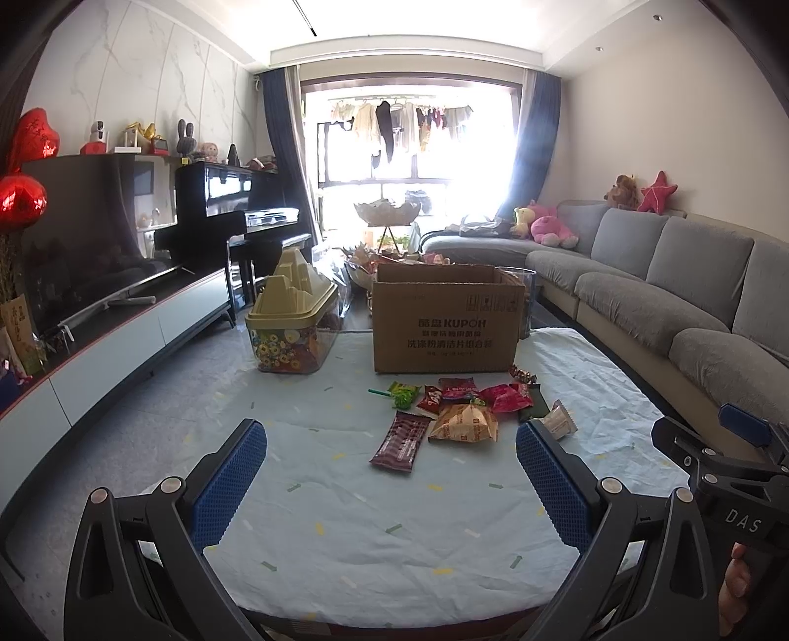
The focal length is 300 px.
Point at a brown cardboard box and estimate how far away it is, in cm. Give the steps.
Position in the image: (439, 319)
Endpoints: (372, 317), (520, 320)
Apparent span = sqrt((520 - 372)^2 + (320 - 317)^2) = 148 px
Physical span ≈ 22.7 cm
Distance from the camera = focal length * physical span / apparent span = 300 * 22.7 / 148 = 46.0 cm
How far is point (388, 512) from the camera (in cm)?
25.0
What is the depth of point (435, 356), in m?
0.469
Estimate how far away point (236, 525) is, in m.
0.219
